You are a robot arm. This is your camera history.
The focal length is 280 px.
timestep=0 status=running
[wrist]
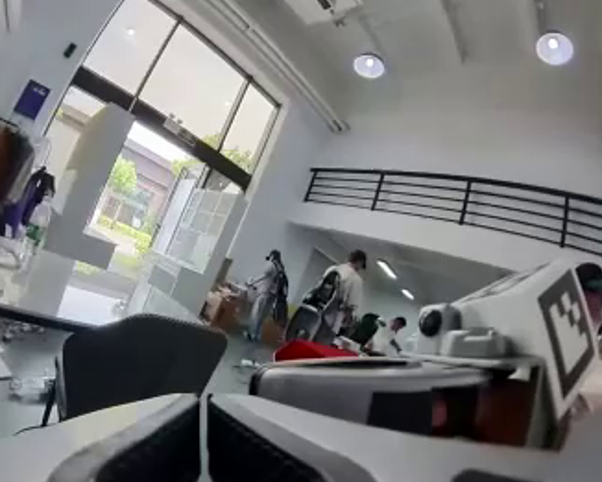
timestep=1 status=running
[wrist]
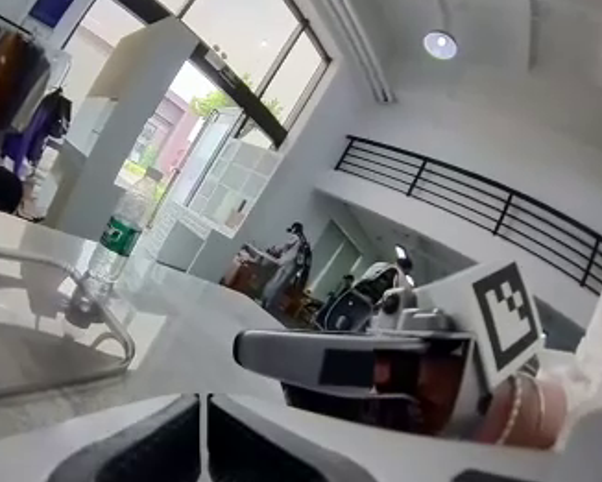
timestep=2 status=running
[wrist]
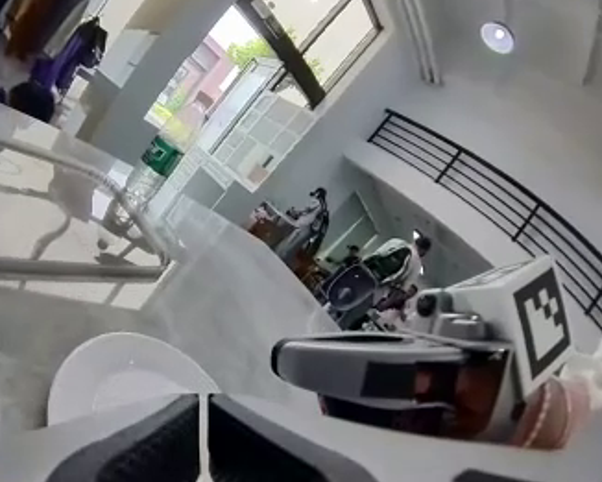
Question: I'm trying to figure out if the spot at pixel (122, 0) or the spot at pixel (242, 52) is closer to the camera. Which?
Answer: The spot at pixel (122, 0)

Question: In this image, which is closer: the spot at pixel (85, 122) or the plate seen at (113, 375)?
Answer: The plate seen at (113, 375)

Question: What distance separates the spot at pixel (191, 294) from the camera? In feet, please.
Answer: 1.1 feet

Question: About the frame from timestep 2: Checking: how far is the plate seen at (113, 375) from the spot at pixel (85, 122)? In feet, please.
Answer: 6.9 feet

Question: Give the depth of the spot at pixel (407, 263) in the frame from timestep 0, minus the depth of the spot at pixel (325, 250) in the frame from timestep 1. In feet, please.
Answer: -3.8 feet

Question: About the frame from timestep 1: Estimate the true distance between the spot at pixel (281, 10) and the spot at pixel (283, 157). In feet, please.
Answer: 9.1 feet

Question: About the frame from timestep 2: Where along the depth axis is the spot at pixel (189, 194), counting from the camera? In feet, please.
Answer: 10.2 feet

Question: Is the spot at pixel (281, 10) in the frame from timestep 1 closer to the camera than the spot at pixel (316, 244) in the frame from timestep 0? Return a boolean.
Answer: True

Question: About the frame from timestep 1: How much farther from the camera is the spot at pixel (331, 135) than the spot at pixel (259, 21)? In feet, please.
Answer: 5.5 feet

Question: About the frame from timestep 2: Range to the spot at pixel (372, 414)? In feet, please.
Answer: 0.5 feet

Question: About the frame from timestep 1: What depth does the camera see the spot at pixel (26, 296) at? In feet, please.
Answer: 0.8 feet

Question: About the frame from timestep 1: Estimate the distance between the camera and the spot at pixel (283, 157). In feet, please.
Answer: 10.5 feet

